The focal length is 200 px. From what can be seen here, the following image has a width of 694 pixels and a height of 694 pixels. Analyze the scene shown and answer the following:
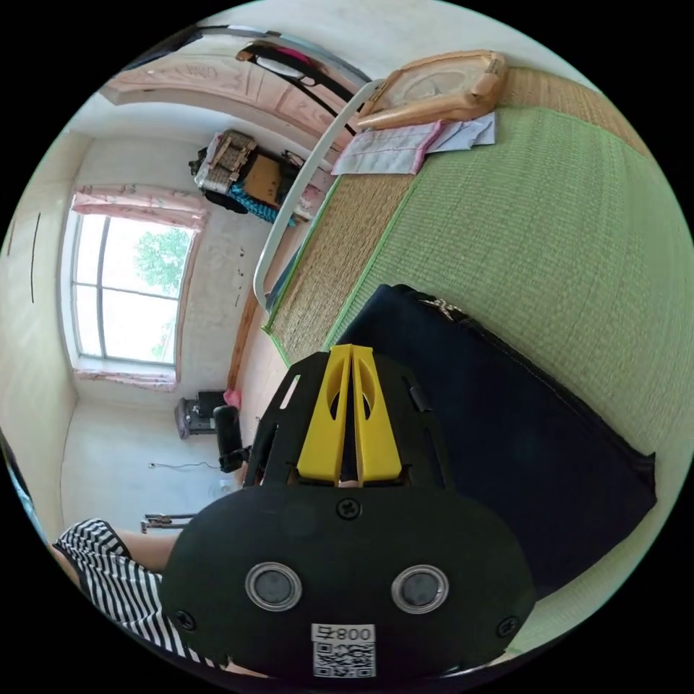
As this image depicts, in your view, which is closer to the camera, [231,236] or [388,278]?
[388,278]

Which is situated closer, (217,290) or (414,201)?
(414,201)

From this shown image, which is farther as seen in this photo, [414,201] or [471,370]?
[414,201]

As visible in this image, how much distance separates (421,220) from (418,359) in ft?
1.105

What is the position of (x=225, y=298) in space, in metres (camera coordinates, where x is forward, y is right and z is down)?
(3.626, -2.579, -1.125)

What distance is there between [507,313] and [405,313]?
174 millimetres

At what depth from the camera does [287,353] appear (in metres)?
0.756

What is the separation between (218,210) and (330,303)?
3.809 meters

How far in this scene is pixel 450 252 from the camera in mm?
347

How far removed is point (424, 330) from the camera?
0.313m

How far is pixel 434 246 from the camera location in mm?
375

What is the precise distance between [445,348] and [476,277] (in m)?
0.154

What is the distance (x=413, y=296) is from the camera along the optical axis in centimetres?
34.2

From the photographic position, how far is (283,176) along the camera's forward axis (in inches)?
82.43

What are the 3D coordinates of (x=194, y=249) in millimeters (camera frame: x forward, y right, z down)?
(2776, -2859, -1918)

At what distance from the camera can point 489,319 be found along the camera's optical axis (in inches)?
11.40

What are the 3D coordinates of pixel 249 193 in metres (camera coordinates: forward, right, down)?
(2.048, -1.375, -2.181)

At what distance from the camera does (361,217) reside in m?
0.552

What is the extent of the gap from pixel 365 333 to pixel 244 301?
426.5cm

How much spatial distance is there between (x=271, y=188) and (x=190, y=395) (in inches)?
204.29

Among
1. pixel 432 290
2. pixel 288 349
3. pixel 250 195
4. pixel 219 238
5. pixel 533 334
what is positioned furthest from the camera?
pixel 219 238

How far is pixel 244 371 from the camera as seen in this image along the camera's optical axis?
13.802 feet

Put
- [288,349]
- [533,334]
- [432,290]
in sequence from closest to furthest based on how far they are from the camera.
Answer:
[533,334] < [432,290] < [288,349]
